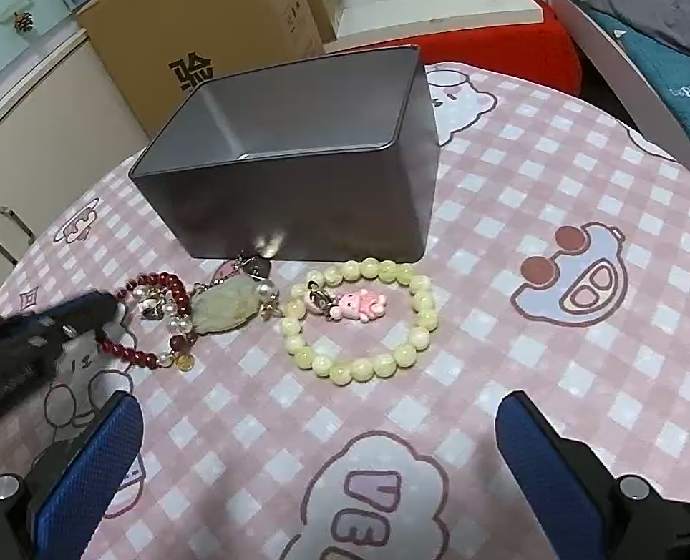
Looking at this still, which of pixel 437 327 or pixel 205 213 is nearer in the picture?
pixel 437 327

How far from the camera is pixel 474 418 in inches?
6.14

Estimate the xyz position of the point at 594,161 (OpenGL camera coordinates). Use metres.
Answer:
(0.141, 0.065, -0.214)

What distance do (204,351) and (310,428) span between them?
72mm

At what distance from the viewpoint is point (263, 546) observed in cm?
14.4

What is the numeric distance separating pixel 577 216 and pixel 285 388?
16.1 cm

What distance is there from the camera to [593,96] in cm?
127.6

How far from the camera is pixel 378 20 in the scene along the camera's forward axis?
119.5cm

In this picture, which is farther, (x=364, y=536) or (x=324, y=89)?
(x=324, y=89)

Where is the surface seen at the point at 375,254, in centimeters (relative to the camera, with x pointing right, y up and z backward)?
(1.4, 1.2, -21.0)

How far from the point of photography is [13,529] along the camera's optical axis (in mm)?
50

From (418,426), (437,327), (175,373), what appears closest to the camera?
(418,426)

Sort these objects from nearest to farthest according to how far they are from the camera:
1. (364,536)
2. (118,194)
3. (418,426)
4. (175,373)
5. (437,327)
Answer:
(364,536) → (418,426) → (437,327) → (175,373) → (118,194)

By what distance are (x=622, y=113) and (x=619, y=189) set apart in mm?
1368

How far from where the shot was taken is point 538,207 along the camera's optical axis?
206mm

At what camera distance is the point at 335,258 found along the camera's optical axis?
8.66 inches

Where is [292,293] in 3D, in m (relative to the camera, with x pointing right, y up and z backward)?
(-0.025, -0.006, -0.207)

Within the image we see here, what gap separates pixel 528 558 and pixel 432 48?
1271mm

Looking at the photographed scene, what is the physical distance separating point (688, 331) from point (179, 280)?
26.0 centimetres

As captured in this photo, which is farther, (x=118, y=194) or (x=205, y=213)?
(x=118, y=194)

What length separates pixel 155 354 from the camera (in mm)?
215

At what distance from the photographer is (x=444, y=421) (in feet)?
0.521

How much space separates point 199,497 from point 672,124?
3.057 ft
